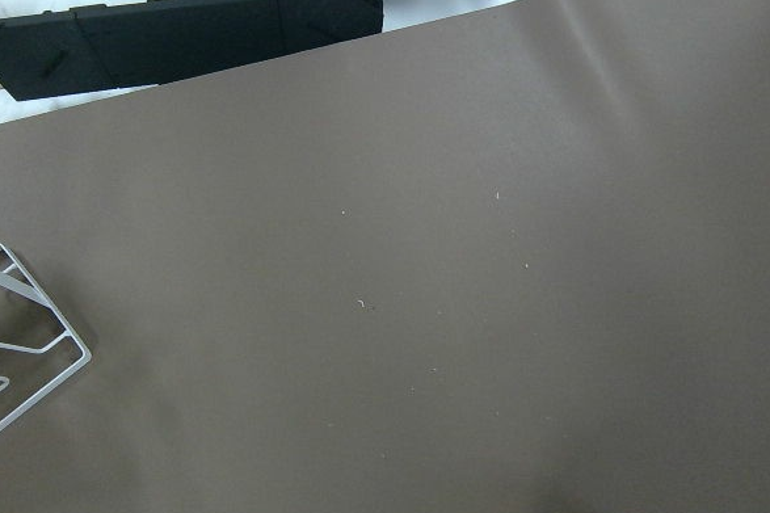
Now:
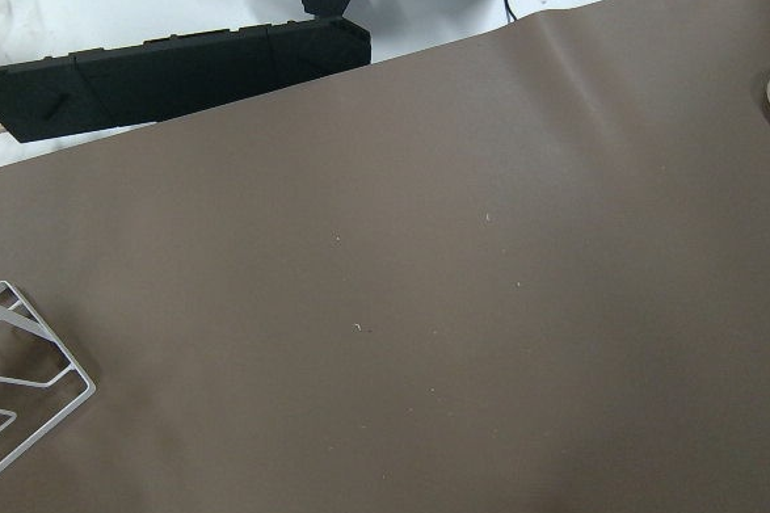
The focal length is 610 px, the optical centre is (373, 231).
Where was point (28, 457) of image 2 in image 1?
[20, 423]
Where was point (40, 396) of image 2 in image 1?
[33, 362]
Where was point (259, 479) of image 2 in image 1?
[256, 453]
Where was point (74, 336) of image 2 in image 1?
[69, 302]
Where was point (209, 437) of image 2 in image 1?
[206, 409]
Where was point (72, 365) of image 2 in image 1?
[68, 332]
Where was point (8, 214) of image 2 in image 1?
[3, 174]
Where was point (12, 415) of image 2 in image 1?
[5, 380]
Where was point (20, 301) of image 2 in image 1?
[14, 264]
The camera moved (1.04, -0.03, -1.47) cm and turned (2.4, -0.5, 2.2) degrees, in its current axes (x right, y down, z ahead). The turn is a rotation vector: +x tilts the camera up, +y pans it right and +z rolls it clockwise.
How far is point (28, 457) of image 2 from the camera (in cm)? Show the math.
Match in image 1: (20, 423)
Lens distortion: small
Corrected for the turn = (20, 423) rotated by (-2.4, 0.5, -2.2) degrees = (30, 464)
Parallax in y = 464 − 457 = 7 px, too small to triangulate
Depth by eye ≈ 49.7 cm
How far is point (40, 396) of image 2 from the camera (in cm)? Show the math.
Match in image 1: (33, 362)
Lens distortion: small
Corrected for the turn = (33, 362) rotated by (-2.4, 0.5, -2.2) degrees = (42, 401)
Parallax in y = 401 − 396 = 5 px, too small to triangulate
Depth by eye ≈ 51.4 cm
